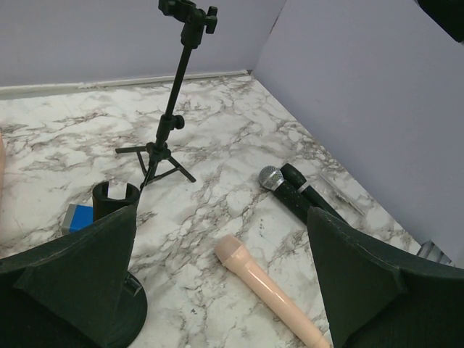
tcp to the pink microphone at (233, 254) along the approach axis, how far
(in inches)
Approximately 4.5 inches.
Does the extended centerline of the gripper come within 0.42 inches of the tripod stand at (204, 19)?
No.
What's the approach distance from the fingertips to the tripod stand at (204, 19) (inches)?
Approximately 9.8 inches.
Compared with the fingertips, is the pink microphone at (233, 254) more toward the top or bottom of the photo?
Bottom.
